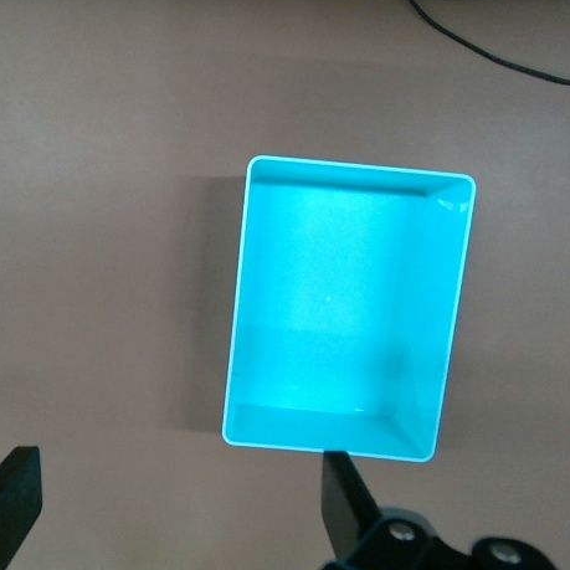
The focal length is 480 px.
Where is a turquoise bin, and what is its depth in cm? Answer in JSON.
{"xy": [354, 247], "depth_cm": 61.4}
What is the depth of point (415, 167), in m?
0.602
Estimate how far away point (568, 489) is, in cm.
64.5
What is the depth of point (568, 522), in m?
0.650
